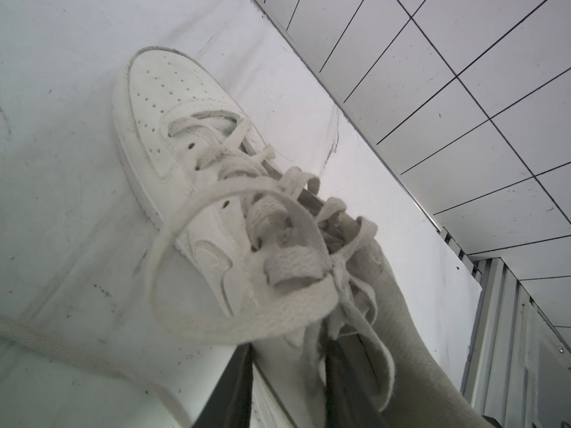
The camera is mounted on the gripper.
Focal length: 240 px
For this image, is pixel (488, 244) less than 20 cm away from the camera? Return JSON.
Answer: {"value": false}
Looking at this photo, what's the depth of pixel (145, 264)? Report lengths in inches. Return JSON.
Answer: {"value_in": 5.9}
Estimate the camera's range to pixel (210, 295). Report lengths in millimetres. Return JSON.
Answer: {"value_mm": 162}
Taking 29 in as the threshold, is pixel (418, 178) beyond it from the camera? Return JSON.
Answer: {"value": false}
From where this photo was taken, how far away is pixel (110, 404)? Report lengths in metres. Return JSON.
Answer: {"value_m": 0.123}
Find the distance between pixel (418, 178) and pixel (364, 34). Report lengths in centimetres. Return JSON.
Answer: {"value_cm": 20.4}
